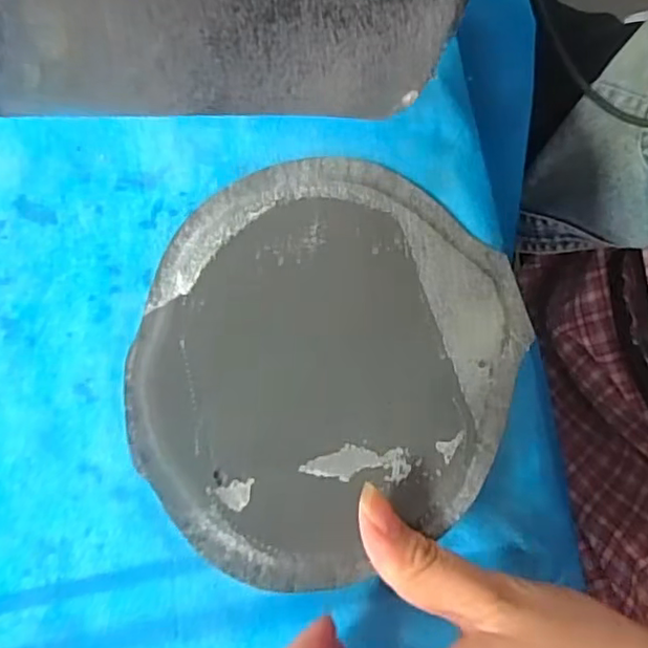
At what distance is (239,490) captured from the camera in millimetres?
226

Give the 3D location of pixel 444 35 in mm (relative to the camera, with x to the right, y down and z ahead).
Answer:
(27, -65, 129)

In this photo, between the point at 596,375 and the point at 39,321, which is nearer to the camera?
the point at 39,321

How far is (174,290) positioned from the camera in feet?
0.833

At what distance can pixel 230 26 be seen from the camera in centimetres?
11.4

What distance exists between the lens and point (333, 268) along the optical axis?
0.801ft

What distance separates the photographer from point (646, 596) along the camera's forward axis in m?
0.370

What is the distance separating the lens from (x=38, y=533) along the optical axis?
0.853 ft

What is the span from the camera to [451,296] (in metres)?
0.238

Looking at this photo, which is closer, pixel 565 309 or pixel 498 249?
pixel 498 249

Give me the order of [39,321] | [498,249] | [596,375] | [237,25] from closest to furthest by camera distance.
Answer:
[237,25] < [498,249] < [39,321] < [596,375]

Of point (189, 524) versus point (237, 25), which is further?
point (189, 524)

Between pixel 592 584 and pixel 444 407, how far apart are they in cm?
22.6

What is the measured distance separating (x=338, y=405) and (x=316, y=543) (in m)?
0.045

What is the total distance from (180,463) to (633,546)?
0.936ft

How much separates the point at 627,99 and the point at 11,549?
0.366m

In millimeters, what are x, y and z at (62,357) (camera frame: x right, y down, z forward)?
(-97, 10, 262)

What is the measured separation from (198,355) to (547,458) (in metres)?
0.142

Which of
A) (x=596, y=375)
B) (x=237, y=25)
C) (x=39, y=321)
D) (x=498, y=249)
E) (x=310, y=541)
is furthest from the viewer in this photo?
(x=596, y=375)

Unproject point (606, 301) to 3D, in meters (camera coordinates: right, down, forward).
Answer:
(0.188, -0.015, 0.385)

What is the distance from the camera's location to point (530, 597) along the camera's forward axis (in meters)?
0.196

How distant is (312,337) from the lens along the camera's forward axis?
0.242 meters

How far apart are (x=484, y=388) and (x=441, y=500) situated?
41 mm
